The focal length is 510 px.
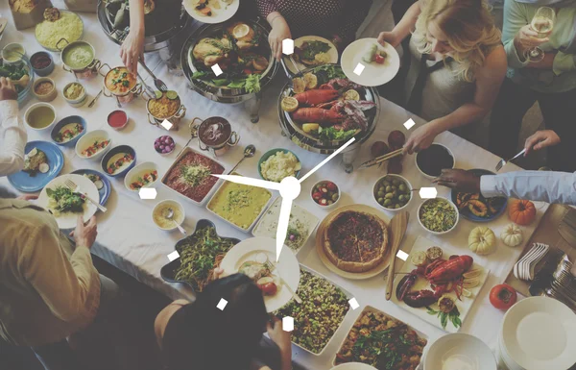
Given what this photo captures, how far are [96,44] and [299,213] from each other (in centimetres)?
185

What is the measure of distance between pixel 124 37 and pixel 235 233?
1435 mm

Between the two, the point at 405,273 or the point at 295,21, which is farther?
the point at 295,21

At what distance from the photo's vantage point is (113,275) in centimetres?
354

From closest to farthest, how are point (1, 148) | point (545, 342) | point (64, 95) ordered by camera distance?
point (545, 342) < point (1, 148) < point (64, 95)

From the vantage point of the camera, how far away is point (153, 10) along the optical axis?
314 cm

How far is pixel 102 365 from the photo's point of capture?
315cm

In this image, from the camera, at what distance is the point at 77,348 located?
3082mm

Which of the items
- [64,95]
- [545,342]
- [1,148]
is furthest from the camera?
[64,95]

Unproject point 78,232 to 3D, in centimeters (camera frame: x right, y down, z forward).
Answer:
(-108, 24, 265)

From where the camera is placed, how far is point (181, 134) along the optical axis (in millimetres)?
3100

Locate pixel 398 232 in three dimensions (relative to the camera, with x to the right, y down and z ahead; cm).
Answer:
(58, 24, 267)

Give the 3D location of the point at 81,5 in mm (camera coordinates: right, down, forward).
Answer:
(-1399, -1214, 3469)

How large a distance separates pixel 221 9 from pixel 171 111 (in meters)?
0.70

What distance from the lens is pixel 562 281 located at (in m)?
2.39

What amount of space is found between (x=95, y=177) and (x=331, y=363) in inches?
65.4

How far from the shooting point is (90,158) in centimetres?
296

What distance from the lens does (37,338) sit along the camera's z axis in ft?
8.08

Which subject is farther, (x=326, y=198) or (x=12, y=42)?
(x=12, y=42)

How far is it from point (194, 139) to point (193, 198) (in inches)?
17.0

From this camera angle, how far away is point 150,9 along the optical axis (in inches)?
123

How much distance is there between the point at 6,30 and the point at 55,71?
1.81 feet

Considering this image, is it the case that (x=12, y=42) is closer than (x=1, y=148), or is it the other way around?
(x=1, y=148)
